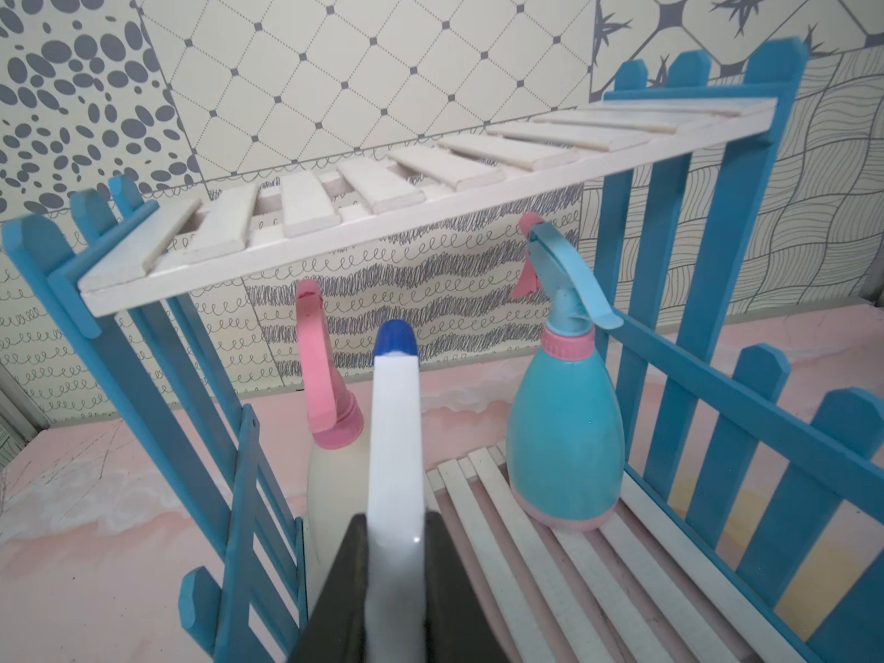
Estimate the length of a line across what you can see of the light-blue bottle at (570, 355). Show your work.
Real size ≈ 18.9 cm
Edge pixels: (561, 527), (576, 251)
Size in the image = √((576 − 561)² + (527 − 251)²) = 276 px
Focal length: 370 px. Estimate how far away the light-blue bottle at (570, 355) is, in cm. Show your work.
Depth = focal length × real size ÷ size in the image = 370 × 18.9 ÷ 276 = 25.3 cm
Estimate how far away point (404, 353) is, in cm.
11.4
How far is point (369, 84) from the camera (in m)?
0.36
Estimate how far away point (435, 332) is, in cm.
50.6
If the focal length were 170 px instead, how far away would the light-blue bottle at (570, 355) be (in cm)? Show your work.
Depth = focal length × real size ÷ size in the image = 170 × 18.9 ÷ 276 = 11.6 cm
